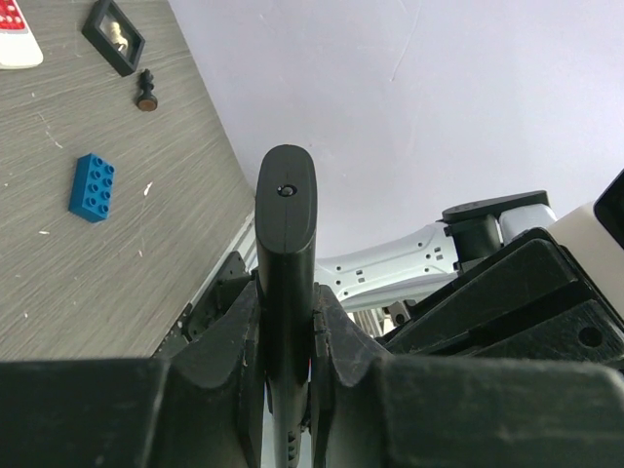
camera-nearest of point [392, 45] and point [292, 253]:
point [292, 253]
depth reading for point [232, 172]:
76 cm
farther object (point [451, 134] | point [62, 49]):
point [451, 134]
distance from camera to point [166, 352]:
49 cm
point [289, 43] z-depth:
71 cm
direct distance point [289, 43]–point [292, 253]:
70 cm
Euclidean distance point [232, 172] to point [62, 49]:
36 cm
